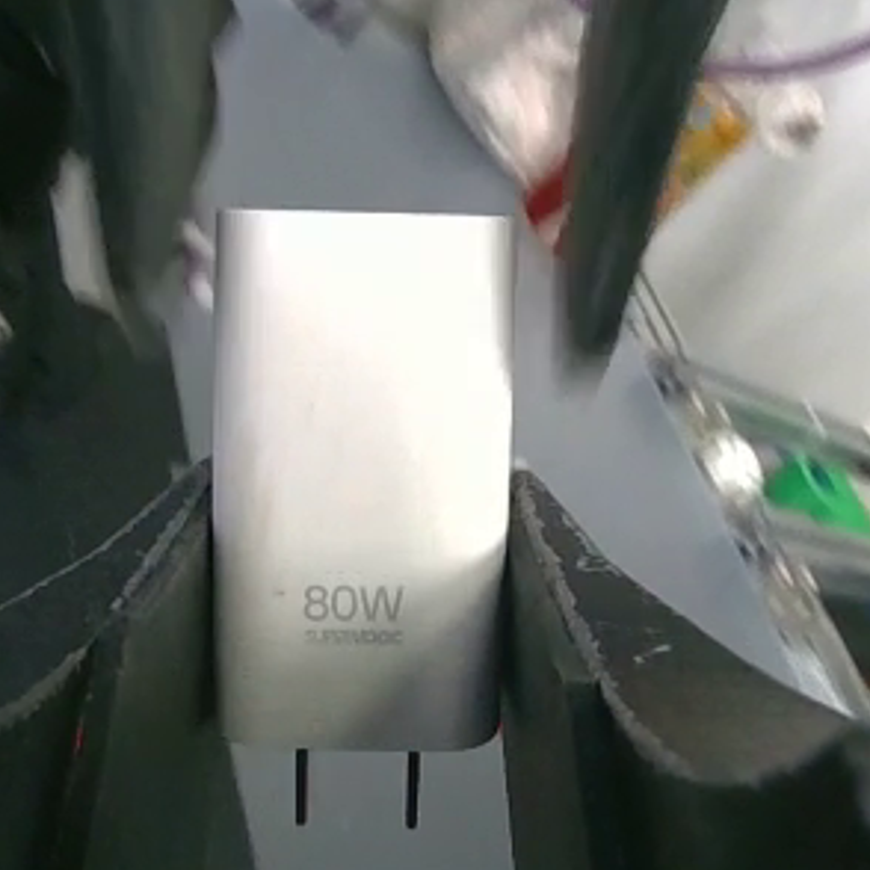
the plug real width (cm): 3.1
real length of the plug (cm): 5.5
